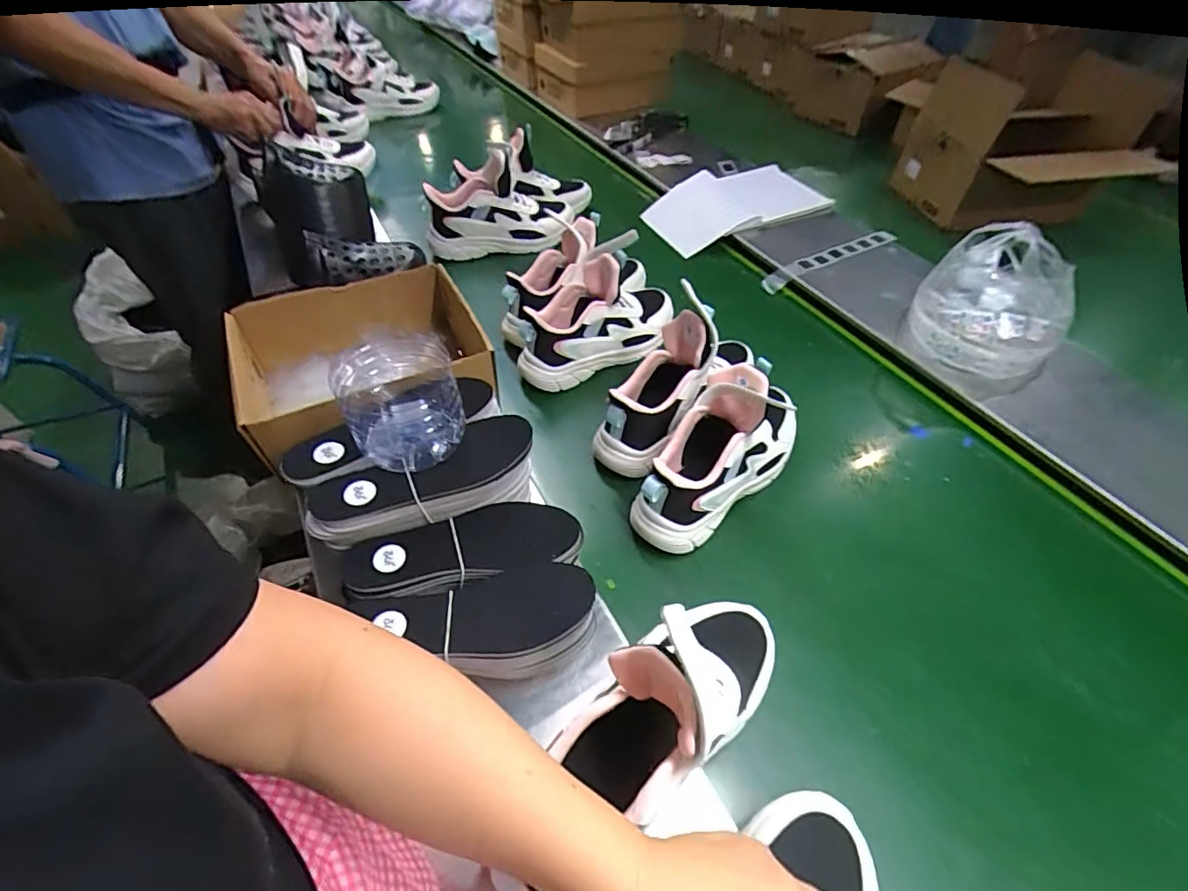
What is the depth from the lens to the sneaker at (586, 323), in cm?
75.8
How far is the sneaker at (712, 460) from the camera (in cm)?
58.3
